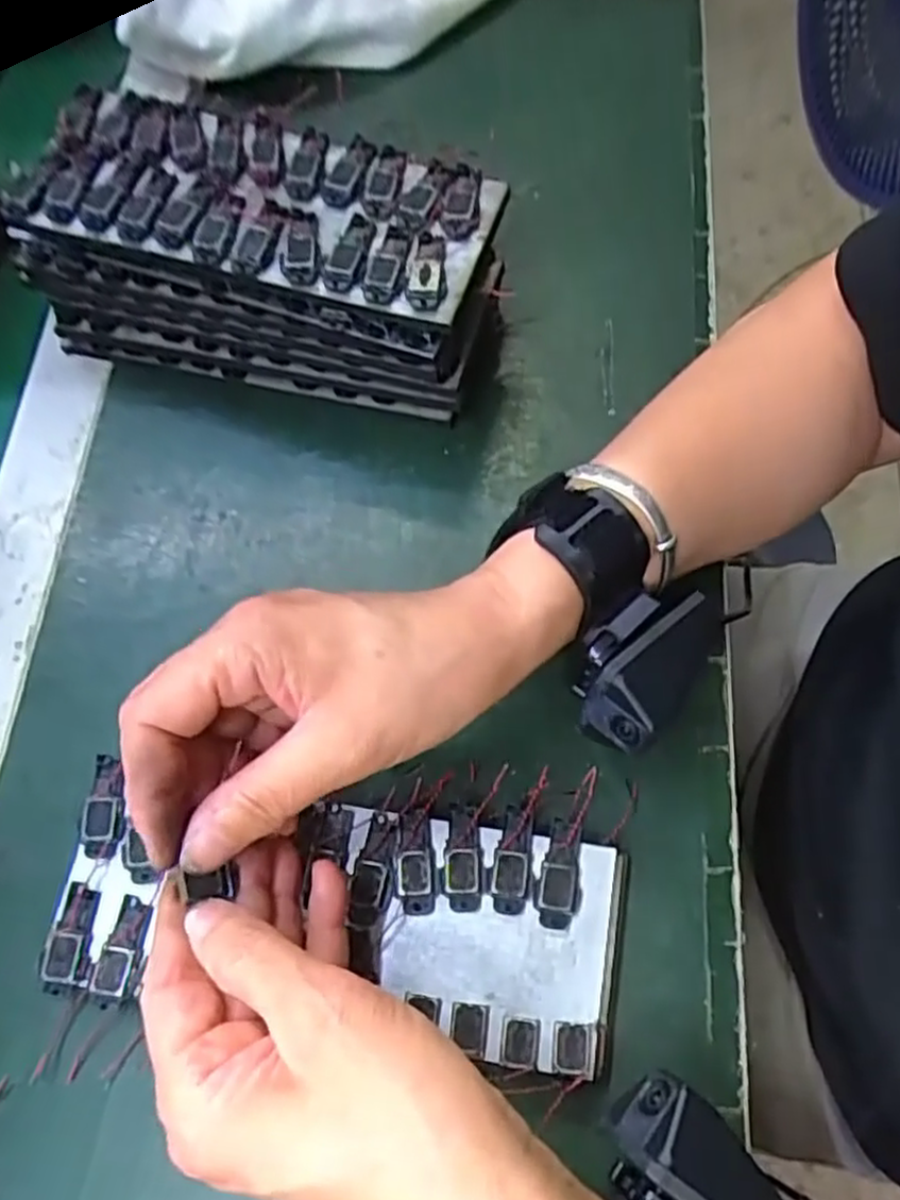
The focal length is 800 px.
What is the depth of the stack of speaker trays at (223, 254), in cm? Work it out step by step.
Endpoints: (2, 203), (489, 292)
Physical size ≈ 23.2 cm
Apparent size = sqrt((489 - 2)^2 + (292 - 203)^2) = 495 px
Depth = focal length * physical size / apparent size = 800 * 23.2 / 495 = 37.5 cm
